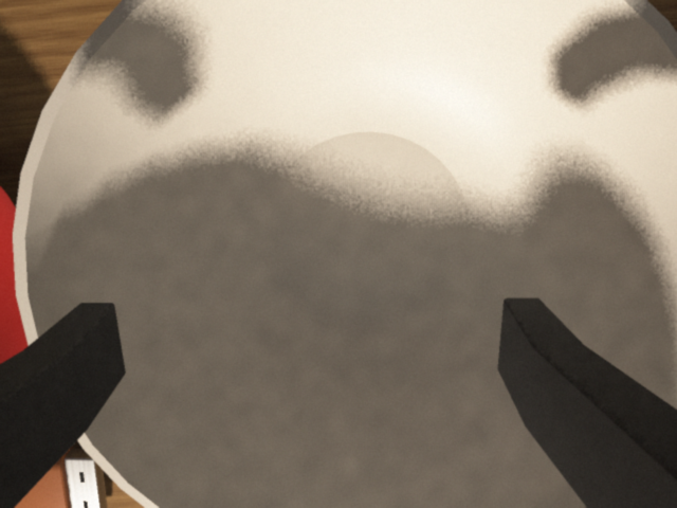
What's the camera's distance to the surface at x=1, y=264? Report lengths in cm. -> 20 centimetres from the camera.
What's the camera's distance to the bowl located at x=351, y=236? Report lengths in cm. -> 21 centimetres from the camera.
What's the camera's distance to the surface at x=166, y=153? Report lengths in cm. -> 18 centimetres from the camera.
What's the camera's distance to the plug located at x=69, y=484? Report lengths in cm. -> 23 centimetres from the camera.
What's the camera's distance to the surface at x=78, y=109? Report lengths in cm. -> 14 centimetres from the camera.
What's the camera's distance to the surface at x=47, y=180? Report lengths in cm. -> 14 centimetres from the camera.
